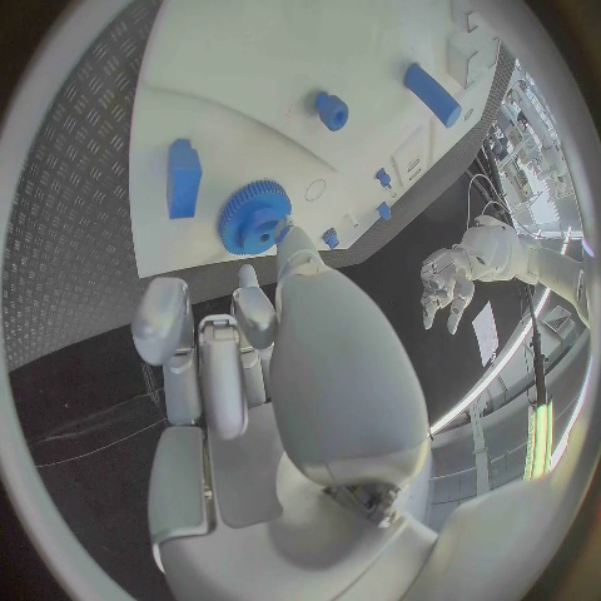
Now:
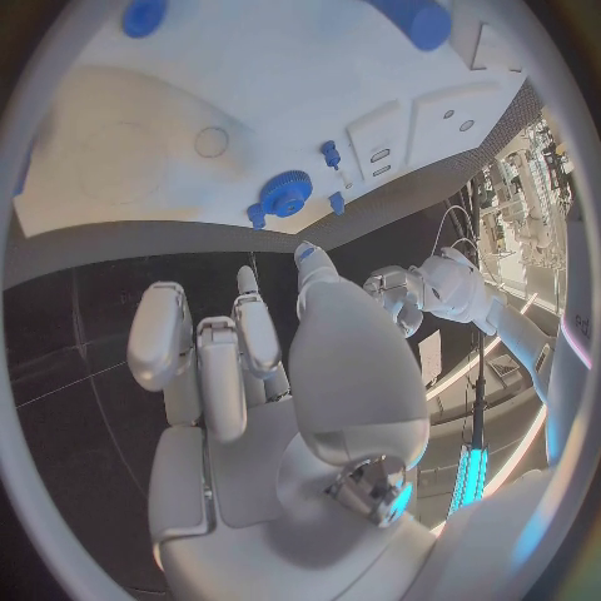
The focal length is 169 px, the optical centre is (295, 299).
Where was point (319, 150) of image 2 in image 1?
[375, 177]
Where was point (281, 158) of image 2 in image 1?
[351, 190]
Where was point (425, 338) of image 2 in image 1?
[477, 314]
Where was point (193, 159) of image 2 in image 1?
[301, 203]
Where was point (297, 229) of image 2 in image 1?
[352, 241]
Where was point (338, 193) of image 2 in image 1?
[384, 202]
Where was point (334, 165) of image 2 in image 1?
[388, 185]
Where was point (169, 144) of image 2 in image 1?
[290, 193]
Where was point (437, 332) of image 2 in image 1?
[488, 304]
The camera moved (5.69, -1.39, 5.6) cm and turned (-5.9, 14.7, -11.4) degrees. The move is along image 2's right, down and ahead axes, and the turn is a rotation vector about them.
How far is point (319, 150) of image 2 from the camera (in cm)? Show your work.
Match in image 1: (375, 177)
Lens distortion: too large to triangulate
Depth ~ 13.8 cm
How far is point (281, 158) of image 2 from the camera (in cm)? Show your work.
Match in image 1: (351, 190)
Lens distortion: too large to triangulate
Depth ~ 13.3 cm
